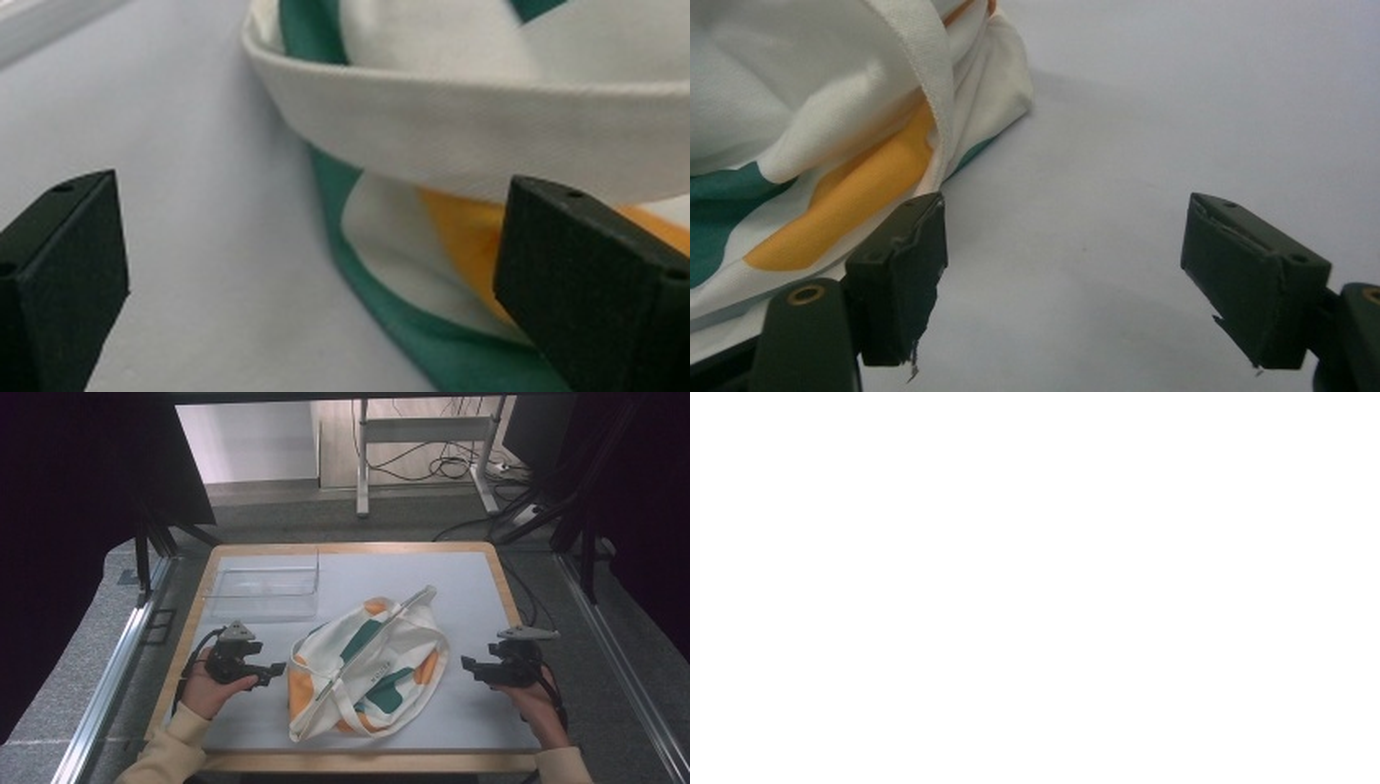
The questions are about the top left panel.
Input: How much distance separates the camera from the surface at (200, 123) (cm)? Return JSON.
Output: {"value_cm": 19.5}
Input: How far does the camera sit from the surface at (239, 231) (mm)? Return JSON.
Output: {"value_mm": 179}
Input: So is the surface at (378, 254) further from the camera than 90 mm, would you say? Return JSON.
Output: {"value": true}
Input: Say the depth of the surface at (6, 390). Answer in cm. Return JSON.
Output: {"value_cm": 6.9}
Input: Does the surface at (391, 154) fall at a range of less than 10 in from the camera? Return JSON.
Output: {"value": true}
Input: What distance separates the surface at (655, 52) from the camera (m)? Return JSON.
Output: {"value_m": 0.173}
